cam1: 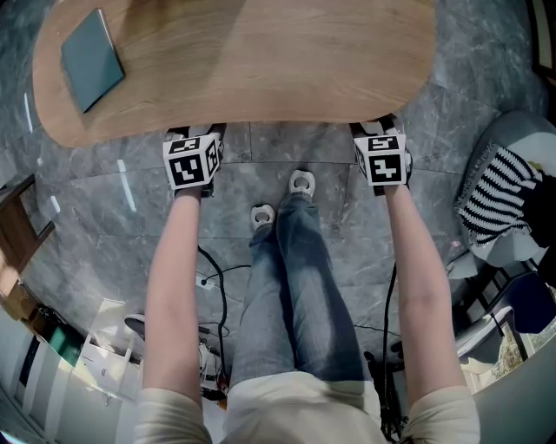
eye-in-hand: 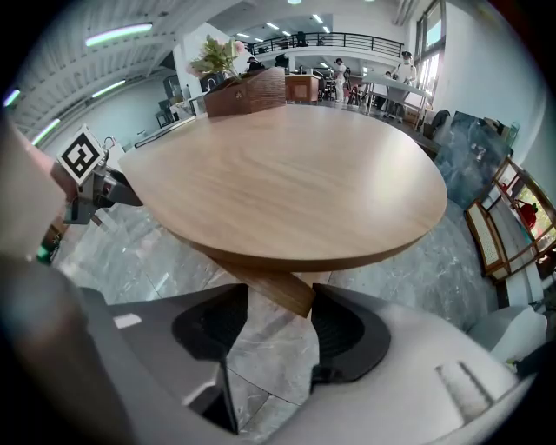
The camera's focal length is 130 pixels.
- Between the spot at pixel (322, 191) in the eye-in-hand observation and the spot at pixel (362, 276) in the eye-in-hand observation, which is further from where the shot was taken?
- Comparing how far the spot at pixel (362, 276) in the eye-in-hand observation and the spot at pixel (322, 191) in the eye-in-hand observation are from the camera, the farther is the spot at pixel (362, 276) in the eye-in-hand observation.
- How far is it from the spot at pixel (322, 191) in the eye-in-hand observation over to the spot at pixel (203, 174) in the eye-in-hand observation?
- The spot at pixel (322, 191) in the eye-in-hand observation and the spot at pixel (203, 174) in the eye-in-hand observation are 2.9 inches apart.
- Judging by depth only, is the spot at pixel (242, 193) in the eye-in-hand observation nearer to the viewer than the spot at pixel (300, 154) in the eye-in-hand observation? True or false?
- True
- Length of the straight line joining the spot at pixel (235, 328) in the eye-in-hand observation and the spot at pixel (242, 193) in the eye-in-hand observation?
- The real-world distance between the spot at pixel (235, 328) in the eye-in-hand observation and the spot at pixel (242, 193) in the eye-in-hand observation is approximately 3.5 inches.
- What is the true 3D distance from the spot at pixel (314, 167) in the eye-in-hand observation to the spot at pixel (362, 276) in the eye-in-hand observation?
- Measured point to point, the spot at pixel (314, 167) in the eye-in-hand observation and the spot at pixel (362, 276) in the eye-in-hand observation are 20.4 inches apart.
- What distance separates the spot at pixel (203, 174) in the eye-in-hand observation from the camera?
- Relative to the camera, the spot at pixel (203, 174) in the eye-in-hand observation sits at a depth of 3.0 inches.
